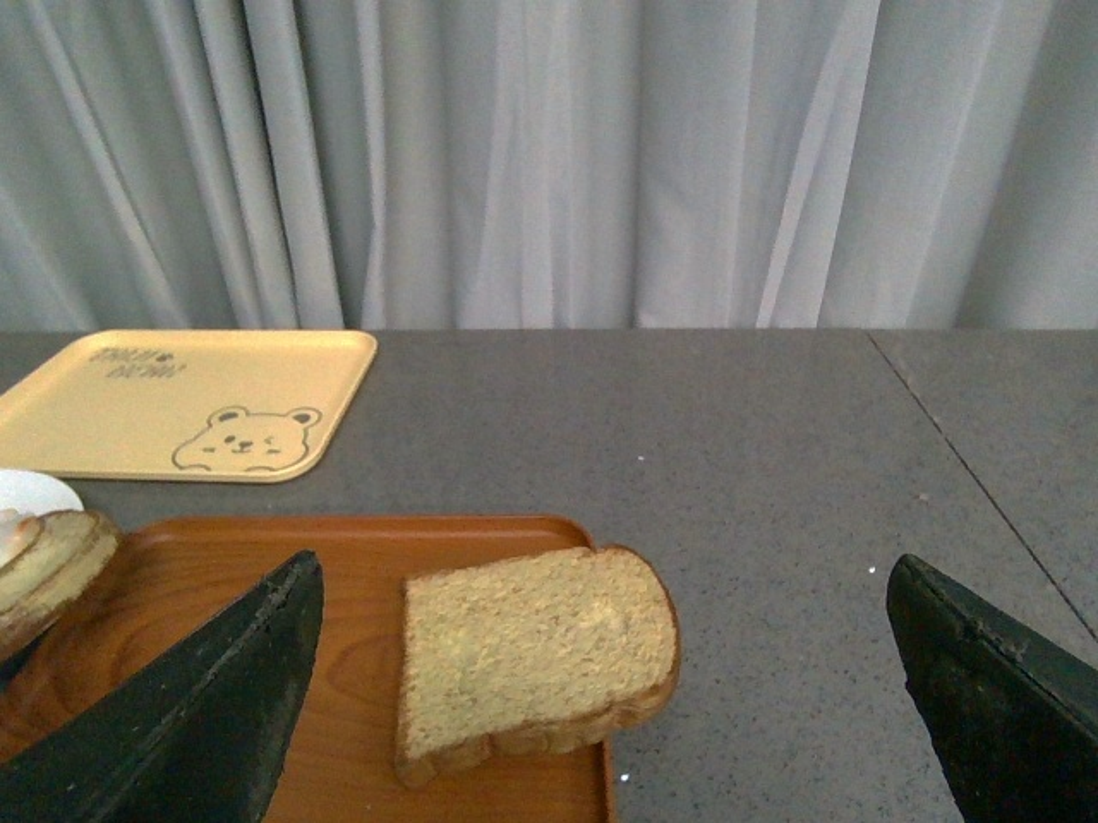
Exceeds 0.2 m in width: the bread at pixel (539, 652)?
no
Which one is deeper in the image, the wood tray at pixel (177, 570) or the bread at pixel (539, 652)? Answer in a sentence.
The wood tray lies farther out.
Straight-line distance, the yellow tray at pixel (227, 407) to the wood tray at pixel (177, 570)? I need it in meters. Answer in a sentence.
I get 0.19 m.
